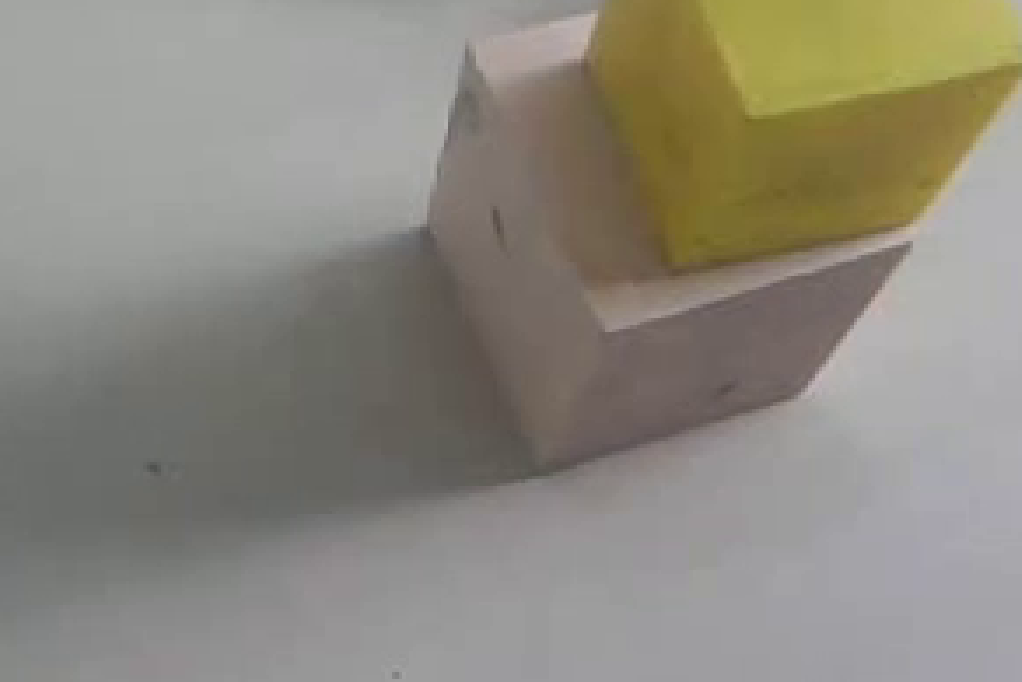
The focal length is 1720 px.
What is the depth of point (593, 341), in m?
0.373
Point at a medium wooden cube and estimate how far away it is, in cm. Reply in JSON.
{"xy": [614, 347], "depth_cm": 37.3}
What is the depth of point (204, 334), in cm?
44.7
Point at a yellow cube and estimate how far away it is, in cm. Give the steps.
Position in the image: (810, 50)
Edge pixels: (601, 90), (1008, 2)
Apparent size = √((1008 - 601)² + (90 - 2)²) = 416 px
Actual size ≈ 8.4 cm
Depth = focal length · actual size / apparent size = 1720 · 8.4 / 416 = 34.7 cm
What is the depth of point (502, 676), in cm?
41.3
